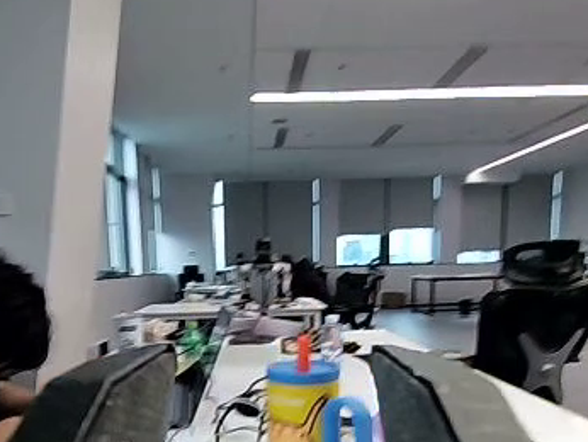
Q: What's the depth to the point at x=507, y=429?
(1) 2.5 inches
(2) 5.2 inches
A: 1
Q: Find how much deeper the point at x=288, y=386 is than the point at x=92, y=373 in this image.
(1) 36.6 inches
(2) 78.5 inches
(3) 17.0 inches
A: 3
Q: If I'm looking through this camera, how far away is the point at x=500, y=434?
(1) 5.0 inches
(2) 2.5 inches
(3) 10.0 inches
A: 2
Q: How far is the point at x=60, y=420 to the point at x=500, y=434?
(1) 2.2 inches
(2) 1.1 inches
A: 1
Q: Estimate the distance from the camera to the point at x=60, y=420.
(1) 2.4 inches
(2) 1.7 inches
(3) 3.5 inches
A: 1
